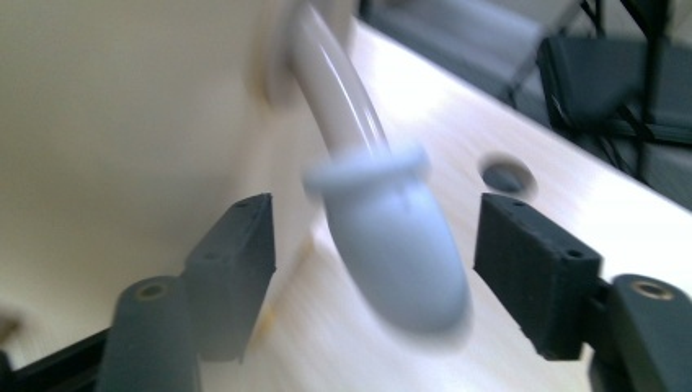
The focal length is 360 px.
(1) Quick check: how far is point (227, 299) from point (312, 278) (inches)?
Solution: About 7.8 inches apart.
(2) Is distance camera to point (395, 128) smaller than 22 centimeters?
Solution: No.
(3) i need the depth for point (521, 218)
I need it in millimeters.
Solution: Roughly 85 millimeters from the viewpoint.
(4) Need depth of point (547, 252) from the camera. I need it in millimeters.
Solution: Its depth is about 72 millimeters.
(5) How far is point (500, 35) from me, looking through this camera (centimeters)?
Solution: Approximately 167.7 centimeters.
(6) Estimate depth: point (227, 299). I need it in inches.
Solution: Maybe 2.7 inches.
